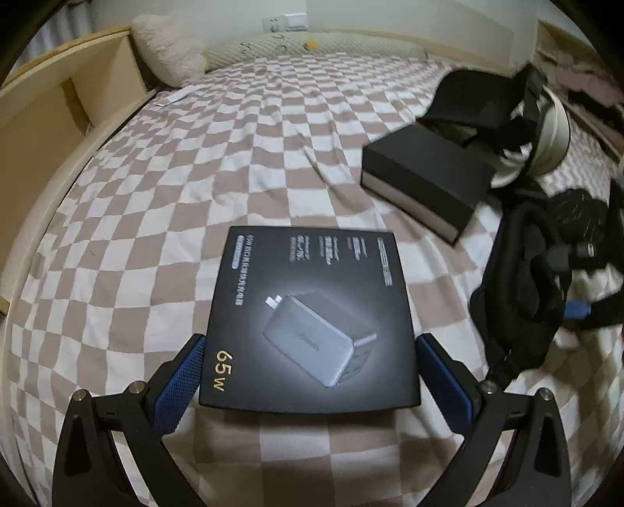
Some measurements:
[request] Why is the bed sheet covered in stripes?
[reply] The sheet isn't striped; it has a checkered pattern.
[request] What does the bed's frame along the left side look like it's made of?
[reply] Light-coloured wood
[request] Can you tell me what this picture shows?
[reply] A gripper's two jaws are on either side of a dark 65W charger box on a bed with a checkered sheet, with another dark box and some black strapped gear nearby.
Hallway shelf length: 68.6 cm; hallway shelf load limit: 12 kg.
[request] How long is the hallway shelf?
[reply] 68.6 cm
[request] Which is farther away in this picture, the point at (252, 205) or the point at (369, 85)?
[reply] the point at (369, 85)
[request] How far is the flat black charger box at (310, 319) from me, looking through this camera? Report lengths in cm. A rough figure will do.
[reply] 10 centimeters
